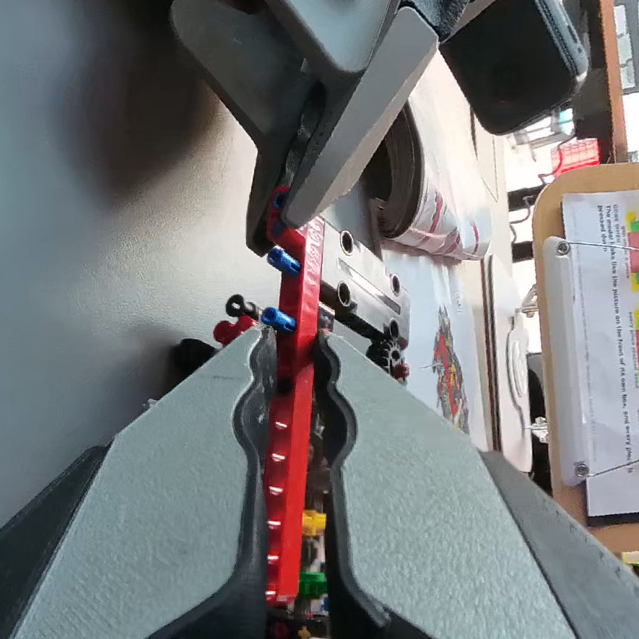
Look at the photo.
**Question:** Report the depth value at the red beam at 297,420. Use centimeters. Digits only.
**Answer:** 14

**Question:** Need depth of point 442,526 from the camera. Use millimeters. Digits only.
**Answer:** 79

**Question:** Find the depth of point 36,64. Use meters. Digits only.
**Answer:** 0.15

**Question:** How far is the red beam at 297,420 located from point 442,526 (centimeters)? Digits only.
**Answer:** 7

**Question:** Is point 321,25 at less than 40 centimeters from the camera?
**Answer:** Yes.

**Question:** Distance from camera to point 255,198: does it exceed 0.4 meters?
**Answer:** No.

